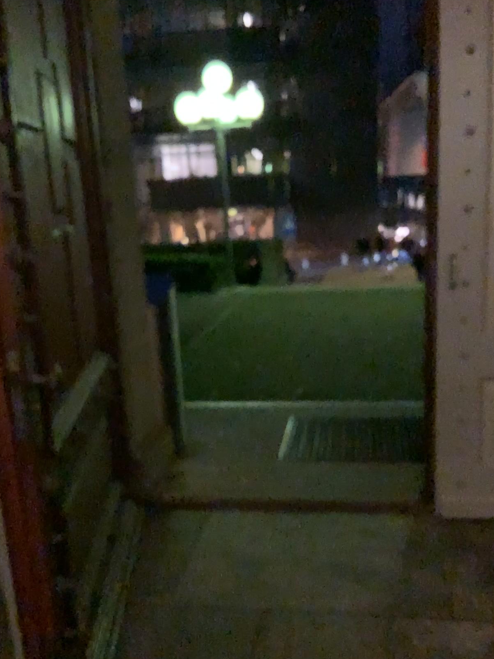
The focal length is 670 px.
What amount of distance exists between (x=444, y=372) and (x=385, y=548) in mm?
780

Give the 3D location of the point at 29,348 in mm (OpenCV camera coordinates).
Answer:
(-564, 49, 1742)

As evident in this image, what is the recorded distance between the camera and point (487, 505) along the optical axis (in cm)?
294

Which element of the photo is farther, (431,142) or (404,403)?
(404,403)

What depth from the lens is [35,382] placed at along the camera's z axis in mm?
1729

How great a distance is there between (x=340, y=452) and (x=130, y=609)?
1631mm

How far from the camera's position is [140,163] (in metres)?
3.53

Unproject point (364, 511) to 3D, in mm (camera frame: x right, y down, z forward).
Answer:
(542, 839, 3064)

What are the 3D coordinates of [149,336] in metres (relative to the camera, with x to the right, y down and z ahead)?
(-0.53, 0.04, 3.63)

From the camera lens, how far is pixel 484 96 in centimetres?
262

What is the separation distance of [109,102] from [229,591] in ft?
7.25

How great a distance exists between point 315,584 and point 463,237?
1513mm

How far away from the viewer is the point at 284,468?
11.8ft

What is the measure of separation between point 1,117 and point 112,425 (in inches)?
72.3

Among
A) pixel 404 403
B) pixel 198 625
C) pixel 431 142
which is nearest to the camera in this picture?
pixel 198 625

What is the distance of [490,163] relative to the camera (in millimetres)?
2667

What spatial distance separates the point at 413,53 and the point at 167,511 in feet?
7.56

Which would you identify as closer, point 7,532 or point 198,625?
point 7,532

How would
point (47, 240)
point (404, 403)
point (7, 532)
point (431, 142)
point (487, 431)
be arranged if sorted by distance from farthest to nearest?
1. point (404, 403)
2. point (487, 431)
3. point (431, 142)
4. point (47, 240)
5. point (7, 532)

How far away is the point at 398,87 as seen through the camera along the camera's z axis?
9.19 feet

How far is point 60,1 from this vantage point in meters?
2.47

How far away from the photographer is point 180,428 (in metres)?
4.35

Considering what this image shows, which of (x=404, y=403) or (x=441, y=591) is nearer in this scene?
(x=441, y=591)
